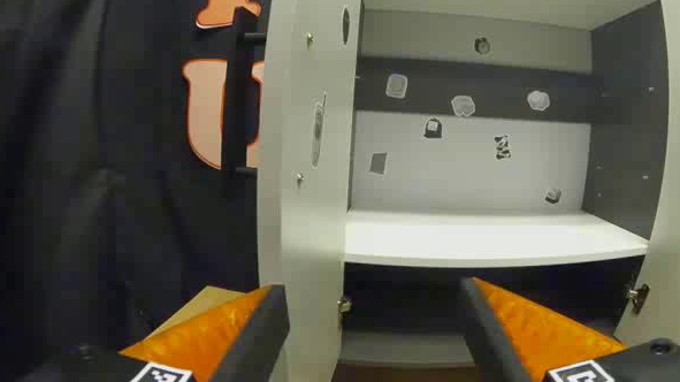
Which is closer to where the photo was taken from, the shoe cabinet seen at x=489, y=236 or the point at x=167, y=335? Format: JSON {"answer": "point at x=167, y=335"}
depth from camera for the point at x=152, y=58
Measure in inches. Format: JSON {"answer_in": 36.7}
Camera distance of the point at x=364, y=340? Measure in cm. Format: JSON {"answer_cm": 56.9}
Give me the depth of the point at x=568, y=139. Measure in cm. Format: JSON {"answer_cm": 71.9}
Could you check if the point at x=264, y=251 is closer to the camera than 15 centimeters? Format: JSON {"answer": false}
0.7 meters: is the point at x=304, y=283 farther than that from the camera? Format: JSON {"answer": false}
